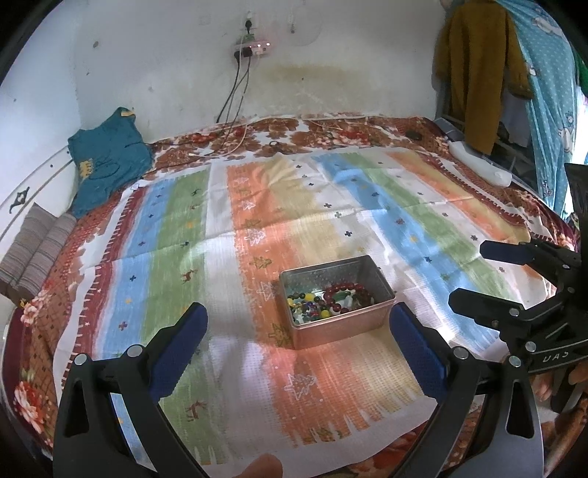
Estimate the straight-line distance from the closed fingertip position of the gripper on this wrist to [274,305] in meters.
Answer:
0.224

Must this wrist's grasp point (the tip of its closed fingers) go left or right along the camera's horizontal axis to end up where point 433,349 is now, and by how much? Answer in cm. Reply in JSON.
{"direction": "right", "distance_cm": 5.2}

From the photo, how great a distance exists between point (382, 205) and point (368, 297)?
0.292 meters

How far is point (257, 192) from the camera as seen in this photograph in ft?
1.963

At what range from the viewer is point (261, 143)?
0.882m

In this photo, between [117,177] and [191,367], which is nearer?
[191,367]

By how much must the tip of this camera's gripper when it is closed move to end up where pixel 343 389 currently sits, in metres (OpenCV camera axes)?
(0.056, 0.145, 0.101)

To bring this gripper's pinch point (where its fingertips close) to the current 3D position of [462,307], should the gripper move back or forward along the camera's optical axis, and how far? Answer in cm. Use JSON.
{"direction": "back", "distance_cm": 2.0}

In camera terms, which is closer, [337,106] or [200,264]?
[200,264]

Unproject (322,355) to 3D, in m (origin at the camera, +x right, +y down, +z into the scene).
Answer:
(0.033, 0.152, 0.278)

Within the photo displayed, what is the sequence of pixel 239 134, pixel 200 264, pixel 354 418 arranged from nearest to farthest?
pixel 354 418
pixel 200 264
pixel 239 134

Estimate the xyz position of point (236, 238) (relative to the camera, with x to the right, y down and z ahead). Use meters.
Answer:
(-0.124, -0.009, 0.449)

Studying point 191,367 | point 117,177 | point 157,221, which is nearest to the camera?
point 191,367

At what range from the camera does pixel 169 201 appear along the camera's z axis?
57.0cm

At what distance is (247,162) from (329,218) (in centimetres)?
42.3

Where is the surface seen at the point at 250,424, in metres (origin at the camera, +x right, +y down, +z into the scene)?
(-0.054, 0.210, 0.194)

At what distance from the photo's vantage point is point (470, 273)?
37.5cm

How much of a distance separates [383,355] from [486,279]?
31.5 centimetres

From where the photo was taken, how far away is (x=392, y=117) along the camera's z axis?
112.7cm

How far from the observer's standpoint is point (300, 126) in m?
0.972

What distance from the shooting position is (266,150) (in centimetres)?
84.0

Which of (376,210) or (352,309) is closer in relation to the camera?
(352,309)

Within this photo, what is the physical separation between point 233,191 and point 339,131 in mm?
654

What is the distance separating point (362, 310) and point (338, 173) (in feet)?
1.722

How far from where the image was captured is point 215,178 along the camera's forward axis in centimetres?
65.7

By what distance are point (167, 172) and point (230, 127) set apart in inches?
16.20

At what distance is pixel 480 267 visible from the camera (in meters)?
0.386
